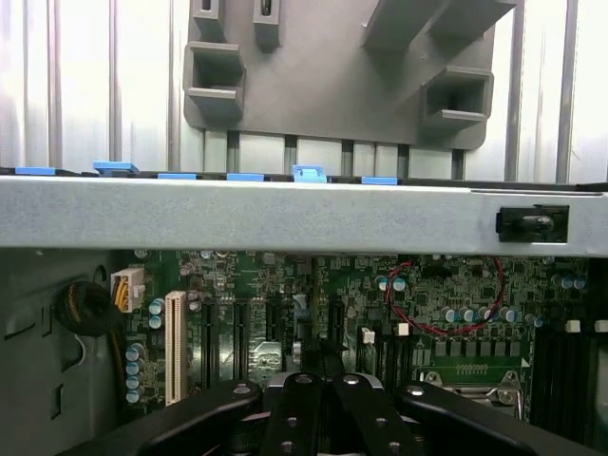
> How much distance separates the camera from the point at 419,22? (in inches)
8.8 in
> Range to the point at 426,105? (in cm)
25.2 cm
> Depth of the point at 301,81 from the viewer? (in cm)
25.4 cm
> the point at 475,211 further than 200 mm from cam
no
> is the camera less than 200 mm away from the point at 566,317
no
